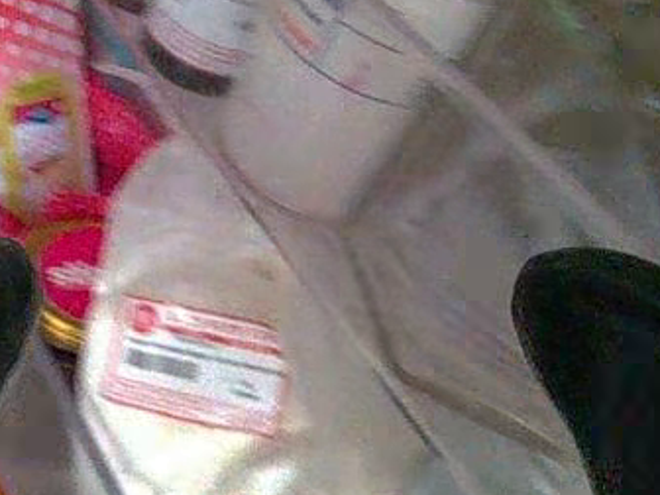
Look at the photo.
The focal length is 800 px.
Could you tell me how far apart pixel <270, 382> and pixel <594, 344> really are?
Between pixel <270, 382> and pixel <594, 344>, the distance is 18.7 cm.
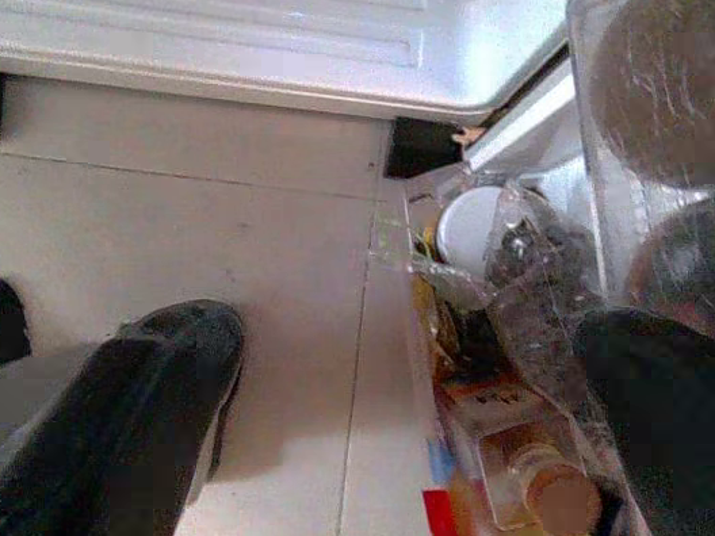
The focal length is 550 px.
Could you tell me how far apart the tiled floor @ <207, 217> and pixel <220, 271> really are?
Between the tiled floor @ <207, 217> and pixel <220, 271>, the distance is 6.0 cm.
